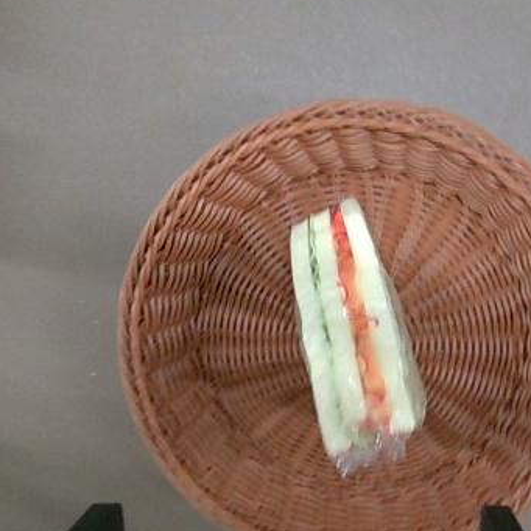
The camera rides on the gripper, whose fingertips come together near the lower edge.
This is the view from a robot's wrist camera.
Hey, is the hand aimed at the sandwich at x=355, y=337 to within about 1.1cm?
no
How far does the arm still need to advance before the fingertips are even with the sandwich at x=355, y=337? (Unit: cm) No need to be exact. Leave out the unit.
15
